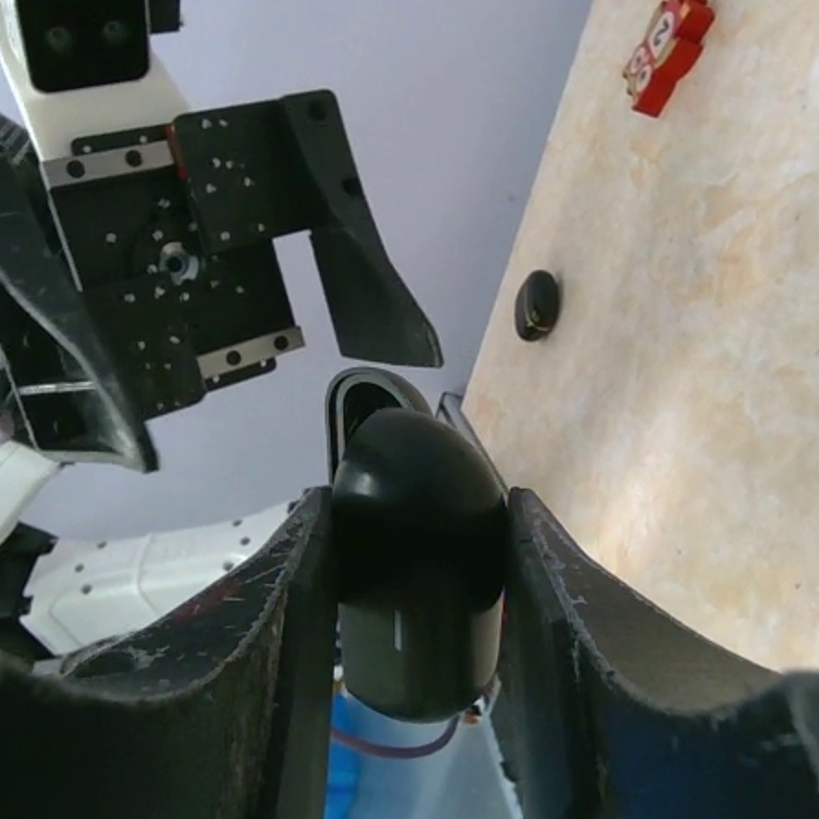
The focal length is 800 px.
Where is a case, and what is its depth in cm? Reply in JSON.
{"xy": [414, 564], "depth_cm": 12.9}
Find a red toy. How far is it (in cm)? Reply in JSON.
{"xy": [669, 26], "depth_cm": 48.9}
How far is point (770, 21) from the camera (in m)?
0.418
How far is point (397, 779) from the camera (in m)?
0.695
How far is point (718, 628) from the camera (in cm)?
35.0
